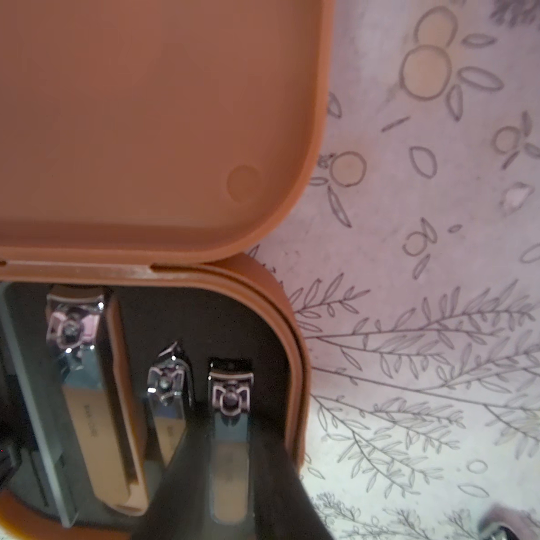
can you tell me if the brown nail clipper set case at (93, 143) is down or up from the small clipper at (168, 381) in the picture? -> Up.
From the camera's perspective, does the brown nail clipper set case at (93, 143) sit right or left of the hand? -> Left.
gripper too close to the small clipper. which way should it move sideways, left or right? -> Right.
